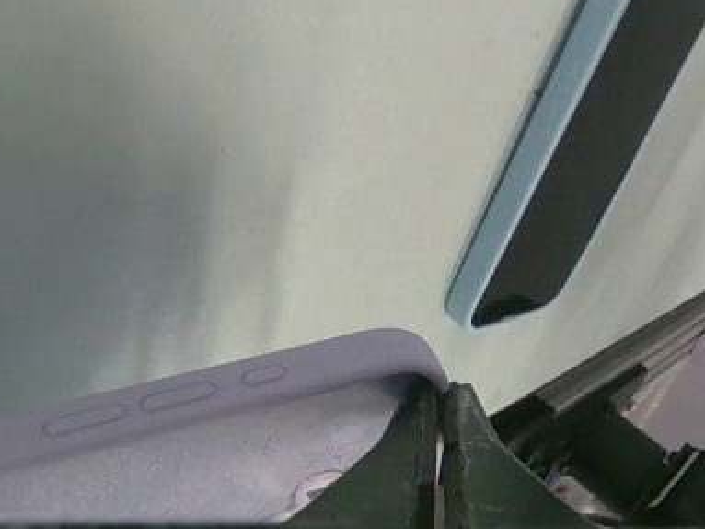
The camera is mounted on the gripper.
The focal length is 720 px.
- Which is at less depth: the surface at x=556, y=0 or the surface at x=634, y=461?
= surface at x=556, y=0
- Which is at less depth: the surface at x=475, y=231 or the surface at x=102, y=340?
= surface at x=102, y=340
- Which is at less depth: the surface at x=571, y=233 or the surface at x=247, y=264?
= surface at x=247, y=264
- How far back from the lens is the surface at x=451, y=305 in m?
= 0.263
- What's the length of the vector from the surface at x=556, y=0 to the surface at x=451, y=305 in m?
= 0.109
